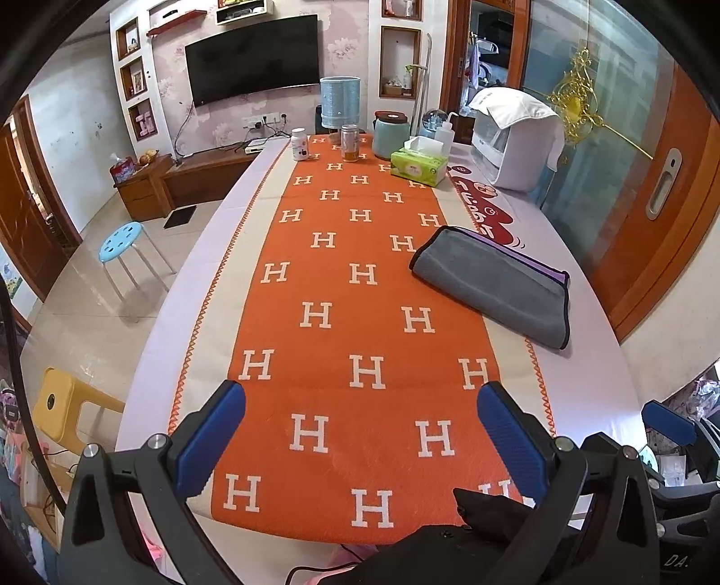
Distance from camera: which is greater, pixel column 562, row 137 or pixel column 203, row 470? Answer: pixel column 562, row 137
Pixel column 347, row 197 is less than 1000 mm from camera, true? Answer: yes
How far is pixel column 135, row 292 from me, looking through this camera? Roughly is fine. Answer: 1401 mm
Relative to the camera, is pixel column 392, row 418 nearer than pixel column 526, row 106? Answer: yes
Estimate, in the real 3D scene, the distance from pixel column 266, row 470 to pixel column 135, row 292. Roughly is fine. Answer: 1805 mm
